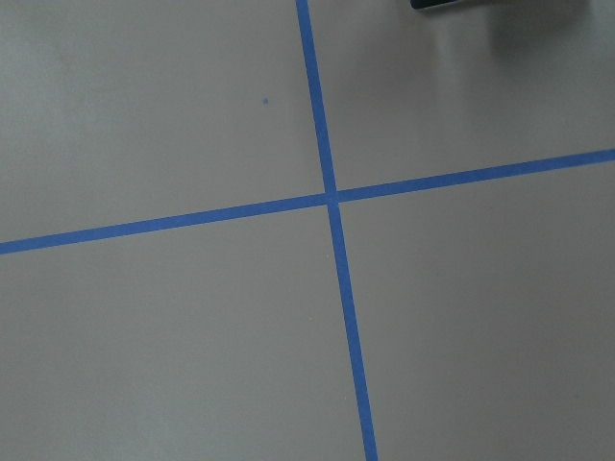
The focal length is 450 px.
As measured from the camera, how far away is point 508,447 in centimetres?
37.6

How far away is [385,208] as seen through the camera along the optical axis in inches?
14.99

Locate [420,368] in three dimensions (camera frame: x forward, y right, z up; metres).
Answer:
(0.379, 0.096, -0.116)

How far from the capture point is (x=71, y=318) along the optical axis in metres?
0.39

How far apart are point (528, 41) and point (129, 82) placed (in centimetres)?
34.4

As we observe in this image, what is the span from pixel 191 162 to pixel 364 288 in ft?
0.60

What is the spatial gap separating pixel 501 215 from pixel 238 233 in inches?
8.81

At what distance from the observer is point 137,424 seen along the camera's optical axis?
1.264 feet

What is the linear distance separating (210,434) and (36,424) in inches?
6.08

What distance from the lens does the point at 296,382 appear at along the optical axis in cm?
38.1

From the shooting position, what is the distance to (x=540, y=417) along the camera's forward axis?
37.6 centimetres

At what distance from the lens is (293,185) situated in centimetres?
38.3

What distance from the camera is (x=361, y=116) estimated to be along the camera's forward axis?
0.38 meters

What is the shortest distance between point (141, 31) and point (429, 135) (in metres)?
0.27

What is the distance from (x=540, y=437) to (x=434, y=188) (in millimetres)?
229

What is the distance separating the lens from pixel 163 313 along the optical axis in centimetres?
38.5

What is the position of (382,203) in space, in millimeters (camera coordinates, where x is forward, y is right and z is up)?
(381, 64, 25)

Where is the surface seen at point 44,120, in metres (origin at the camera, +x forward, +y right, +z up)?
(0.390, -0.230, 0.098)
